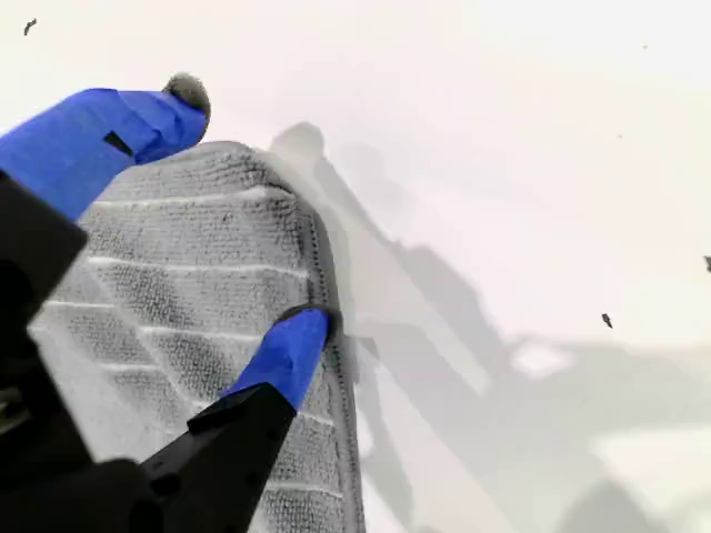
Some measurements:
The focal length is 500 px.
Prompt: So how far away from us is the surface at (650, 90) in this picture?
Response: Its depth is about 98 mm.

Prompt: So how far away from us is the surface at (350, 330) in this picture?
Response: Its depth is about 153 mm.

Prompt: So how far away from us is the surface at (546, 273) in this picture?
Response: Its depth is about 118 mm.

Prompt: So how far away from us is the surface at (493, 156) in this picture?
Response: Its depth is about 118 mm.

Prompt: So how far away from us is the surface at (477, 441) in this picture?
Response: Its depth is about 139 mm.

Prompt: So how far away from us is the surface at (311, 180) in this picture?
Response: Its depth is about 147 mm.

